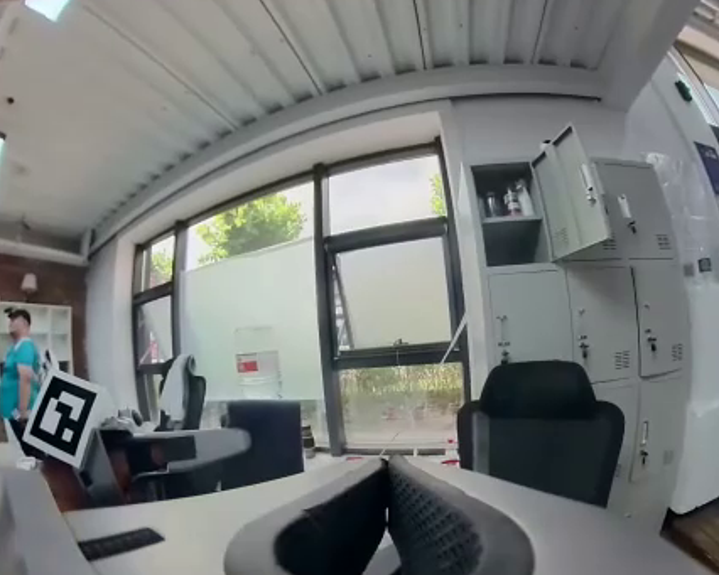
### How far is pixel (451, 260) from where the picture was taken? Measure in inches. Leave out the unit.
64.4

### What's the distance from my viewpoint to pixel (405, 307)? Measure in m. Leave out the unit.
1.734

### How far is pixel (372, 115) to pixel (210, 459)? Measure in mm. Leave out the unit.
2043

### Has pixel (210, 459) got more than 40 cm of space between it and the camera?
No.

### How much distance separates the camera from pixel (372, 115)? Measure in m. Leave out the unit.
1.686

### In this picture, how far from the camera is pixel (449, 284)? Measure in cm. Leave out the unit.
164.5

